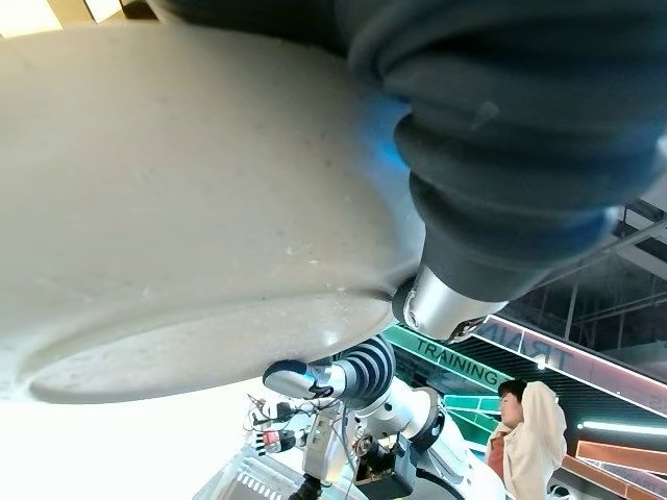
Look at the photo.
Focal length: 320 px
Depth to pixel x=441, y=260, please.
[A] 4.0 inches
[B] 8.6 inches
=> A
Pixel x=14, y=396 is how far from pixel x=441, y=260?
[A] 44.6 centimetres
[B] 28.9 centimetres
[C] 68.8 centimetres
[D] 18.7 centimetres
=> D
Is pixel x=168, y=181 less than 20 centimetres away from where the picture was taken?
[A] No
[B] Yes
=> B
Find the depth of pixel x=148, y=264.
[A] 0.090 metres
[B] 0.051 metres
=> A
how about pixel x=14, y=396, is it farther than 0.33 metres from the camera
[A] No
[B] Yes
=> A
